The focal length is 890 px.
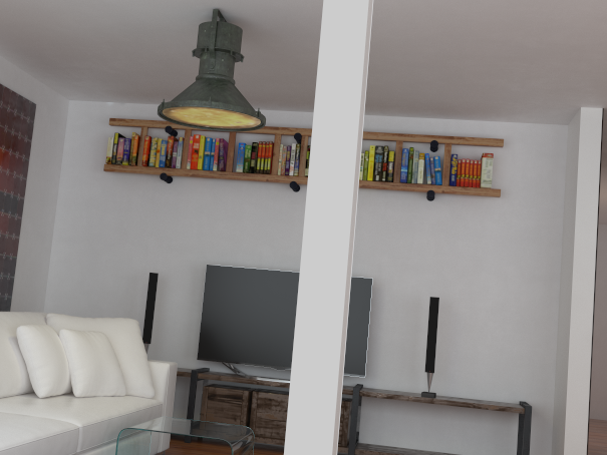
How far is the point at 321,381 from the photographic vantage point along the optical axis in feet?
5.32

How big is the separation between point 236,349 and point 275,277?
0.60 metres

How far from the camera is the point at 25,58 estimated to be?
590 cm

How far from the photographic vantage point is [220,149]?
6.66 meters

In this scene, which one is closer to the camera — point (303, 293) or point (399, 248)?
point (303, 293)

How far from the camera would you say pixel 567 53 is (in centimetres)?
490

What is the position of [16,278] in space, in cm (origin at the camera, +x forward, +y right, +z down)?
(639, -209, 37)

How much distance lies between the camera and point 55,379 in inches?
182

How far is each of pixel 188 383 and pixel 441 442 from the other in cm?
190

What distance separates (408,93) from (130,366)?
101 inches

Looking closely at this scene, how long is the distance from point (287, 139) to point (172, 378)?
2212 millimetres

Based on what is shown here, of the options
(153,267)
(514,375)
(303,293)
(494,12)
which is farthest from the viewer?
(153,267)

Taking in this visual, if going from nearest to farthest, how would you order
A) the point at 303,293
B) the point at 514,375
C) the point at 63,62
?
the point at 303,293
the point at 63,62
the point at 514,375

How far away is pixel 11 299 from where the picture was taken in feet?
20.7

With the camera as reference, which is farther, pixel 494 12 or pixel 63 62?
pixel 63 62

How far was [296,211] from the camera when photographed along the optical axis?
6.73 metres

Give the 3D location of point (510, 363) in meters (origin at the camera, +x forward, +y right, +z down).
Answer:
(6.41, 1.46, 0.96)

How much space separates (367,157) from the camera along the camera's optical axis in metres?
6.55

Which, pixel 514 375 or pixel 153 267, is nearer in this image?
pixel 514 375

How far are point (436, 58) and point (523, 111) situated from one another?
1.33 m

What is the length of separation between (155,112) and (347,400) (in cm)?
267

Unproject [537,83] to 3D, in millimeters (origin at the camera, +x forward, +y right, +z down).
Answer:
(5525, 1437, -888)

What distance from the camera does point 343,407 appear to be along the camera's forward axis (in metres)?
6.24
